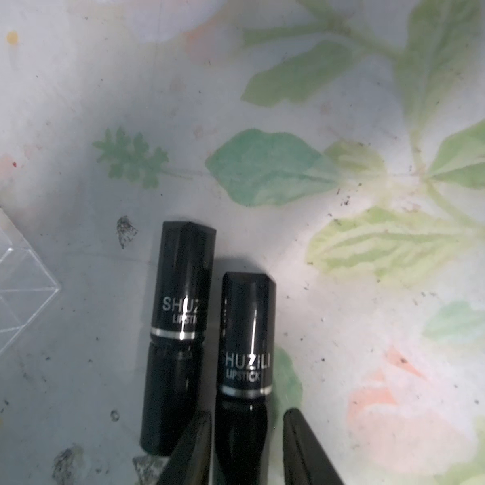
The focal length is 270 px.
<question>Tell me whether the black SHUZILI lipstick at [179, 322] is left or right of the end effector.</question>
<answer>left</answer>
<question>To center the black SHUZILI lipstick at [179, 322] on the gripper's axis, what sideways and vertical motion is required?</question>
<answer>left 0.9 inches, up 1.1 inches</answer>
